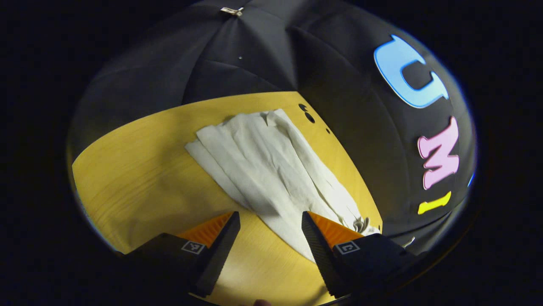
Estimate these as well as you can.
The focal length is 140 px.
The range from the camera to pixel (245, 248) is 0.11 m.
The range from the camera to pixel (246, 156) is 0.18 m.
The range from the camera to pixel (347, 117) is 0.49 m.
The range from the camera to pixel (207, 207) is 0.12 m.
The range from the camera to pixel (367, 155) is 0.52 m.
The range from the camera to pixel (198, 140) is 0.15 m.
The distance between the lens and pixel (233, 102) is 0.24 m.
